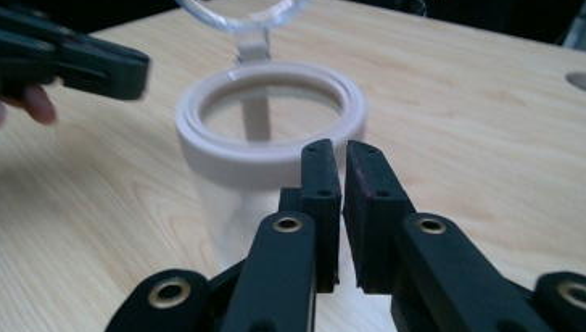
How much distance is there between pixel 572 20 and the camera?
4.171 ft

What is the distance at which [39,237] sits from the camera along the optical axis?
215 mm

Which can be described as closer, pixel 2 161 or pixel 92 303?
pixel 92 303

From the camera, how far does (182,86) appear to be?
357 mm

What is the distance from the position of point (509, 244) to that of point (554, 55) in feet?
1.040

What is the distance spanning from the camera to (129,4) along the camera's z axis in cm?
92.1

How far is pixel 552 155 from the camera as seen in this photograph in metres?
0.253

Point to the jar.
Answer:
[268, 137]

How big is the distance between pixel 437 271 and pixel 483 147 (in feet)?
0.807

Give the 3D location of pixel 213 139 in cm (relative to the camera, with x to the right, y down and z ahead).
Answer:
(-2.8, -0.9, 12.6)

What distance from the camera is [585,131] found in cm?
27.4

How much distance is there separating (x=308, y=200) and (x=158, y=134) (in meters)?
0.246

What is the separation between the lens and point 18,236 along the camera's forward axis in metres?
0.217

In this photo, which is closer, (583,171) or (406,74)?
(583,171)

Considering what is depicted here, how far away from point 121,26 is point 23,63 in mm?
386

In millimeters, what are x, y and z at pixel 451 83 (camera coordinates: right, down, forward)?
(161, -84, 345)

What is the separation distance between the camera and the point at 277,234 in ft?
0.220

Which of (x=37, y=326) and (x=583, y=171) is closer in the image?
(x=37, y=326)
